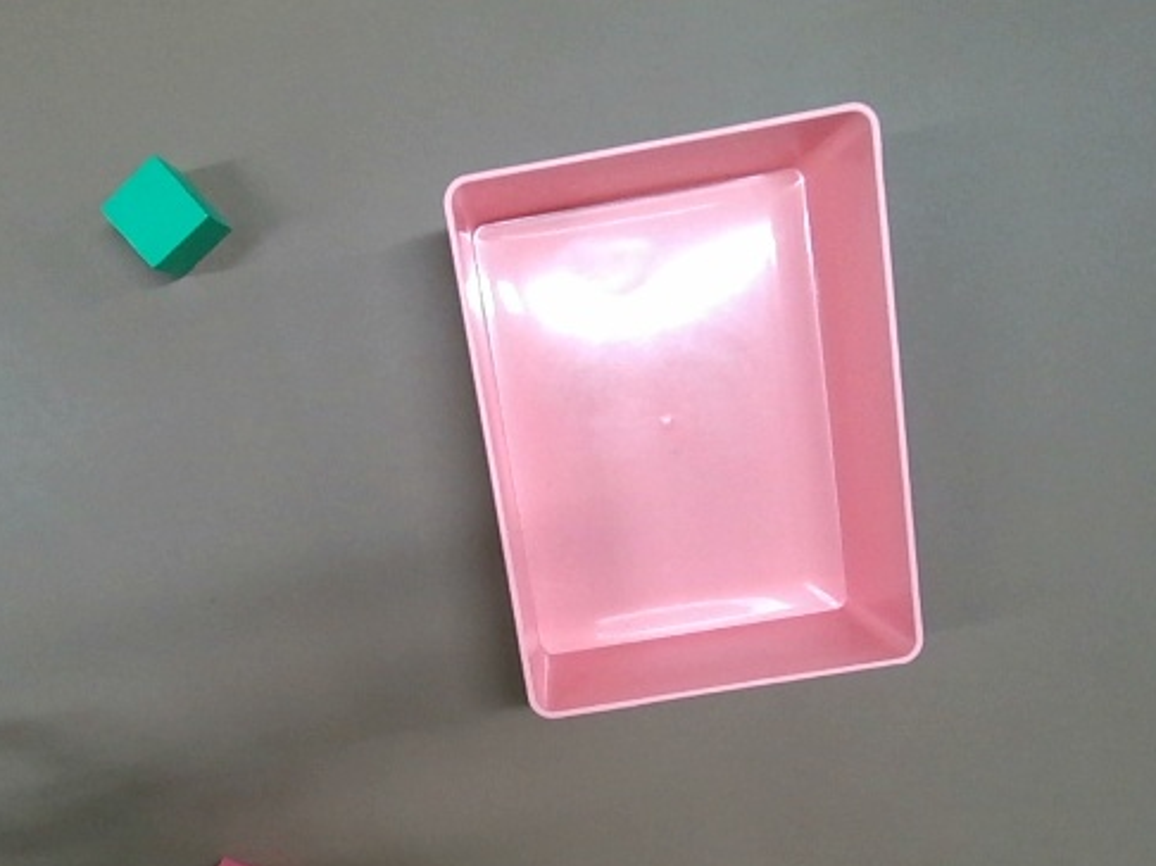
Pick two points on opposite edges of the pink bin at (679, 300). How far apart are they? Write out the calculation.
Physical size ≈ 32.0 cm
Opposite edges: (658, 140), (744, 685)
Size in the image = √((744 - 658)² + (685 - 140)²) = 552 px
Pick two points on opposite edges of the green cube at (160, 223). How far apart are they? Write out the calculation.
Physical size ≈ 5.3 cm
Opposite edges: (135, 248), (196, 188)
Size in the image = √((196 - 135)² + (248 - 188)²) = 86 px
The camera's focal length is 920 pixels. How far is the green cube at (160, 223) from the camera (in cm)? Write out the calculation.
Depth = focal length · physical size / size in the image = 920 · 5.3 / 86 = 56.7 cm
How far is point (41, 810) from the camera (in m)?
0.704
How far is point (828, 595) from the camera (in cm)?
64.6
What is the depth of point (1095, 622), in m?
0.644
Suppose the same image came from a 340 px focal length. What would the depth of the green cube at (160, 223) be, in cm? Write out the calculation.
Depth = focal length · physical size / size in the image = 340 · 5.3 / 86 = 21.0 cm
